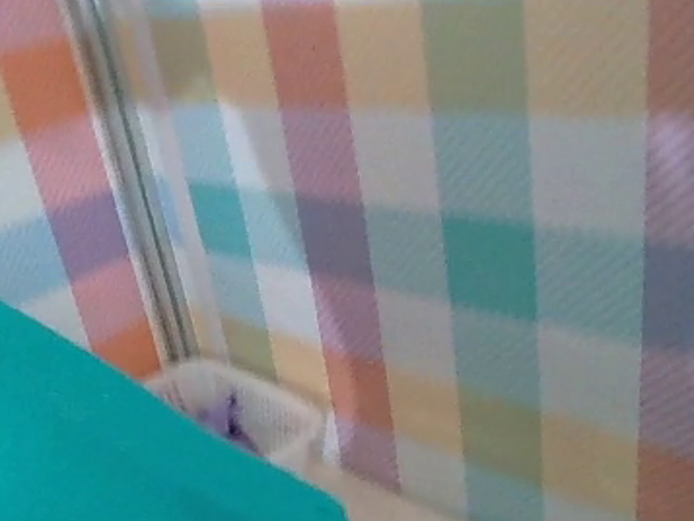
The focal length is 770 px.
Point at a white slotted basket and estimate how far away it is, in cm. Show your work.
Location: (243, 399)
Edges: (165, 368), (337, 454)
Span in the image = √((337 − 165)² + (454 − 368)²) = 192 px
True span ≈ 24.3 cm
Depth = focal length × true span / span in the image = 770 × 24.3 / 192 = 97.5 cm
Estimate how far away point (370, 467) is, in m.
0.873
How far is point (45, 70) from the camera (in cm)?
82.3
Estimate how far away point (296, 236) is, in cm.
79.1
